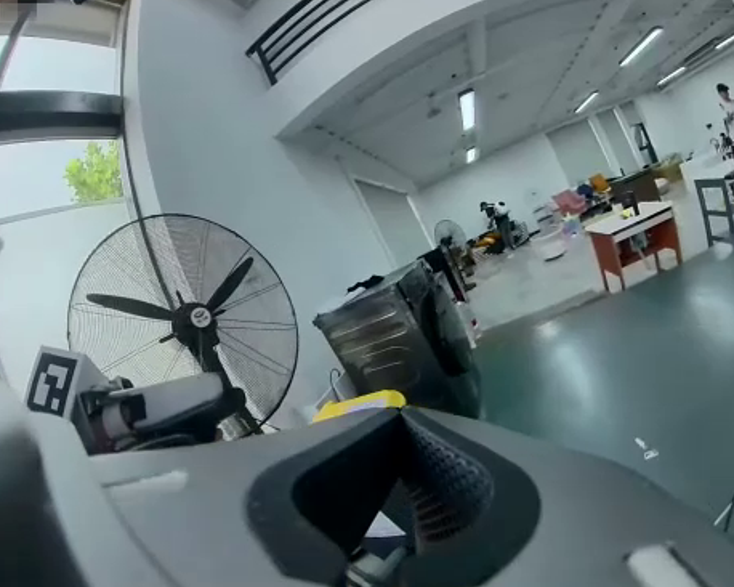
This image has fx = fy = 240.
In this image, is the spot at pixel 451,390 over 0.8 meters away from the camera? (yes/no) yes
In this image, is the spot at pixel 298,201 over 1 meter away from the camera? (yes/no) yes
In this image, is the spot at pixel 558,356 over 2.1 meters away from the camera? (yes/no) no
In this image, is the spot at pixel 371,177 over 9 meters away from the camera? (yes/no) no
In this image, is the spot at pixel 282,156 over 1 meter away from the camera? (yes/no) yes
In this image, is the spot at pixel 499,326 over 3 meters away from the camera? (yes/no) no
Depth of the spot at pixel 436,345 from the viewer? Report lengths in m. 1.03 meters
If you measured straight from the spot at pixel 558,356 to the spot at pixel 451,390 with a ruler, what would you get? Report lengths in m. 0.74 meters
